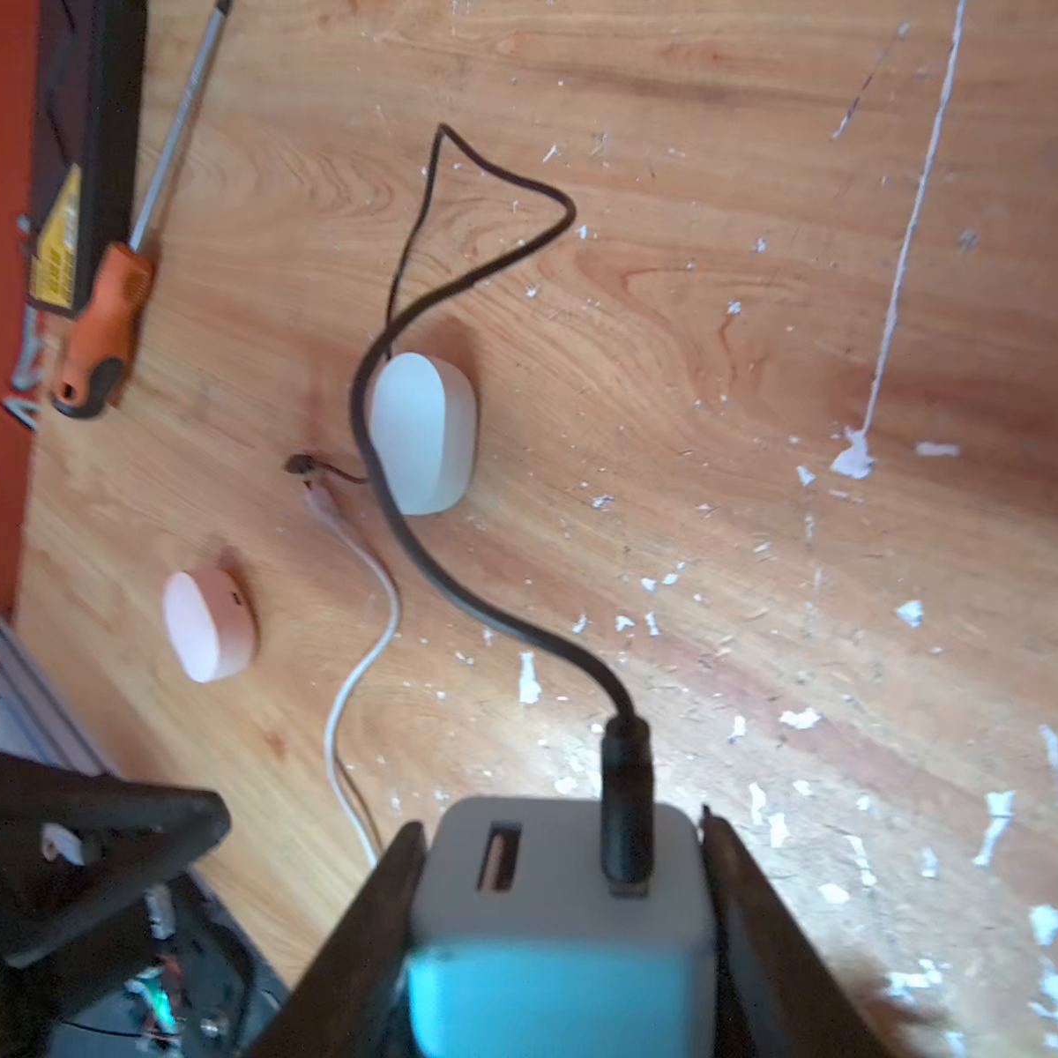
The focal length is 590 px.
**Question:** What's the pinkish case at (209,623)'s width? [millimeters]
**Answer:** 48 millimeters

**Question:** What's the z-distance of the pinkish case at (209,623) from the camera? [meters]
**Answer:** 0.308 meters

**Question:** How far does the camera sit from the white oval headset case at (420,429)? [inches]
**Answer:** 9.0 inches

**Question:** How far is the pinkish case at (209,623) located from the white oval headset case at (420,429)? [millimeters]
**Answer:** 173 millimeters

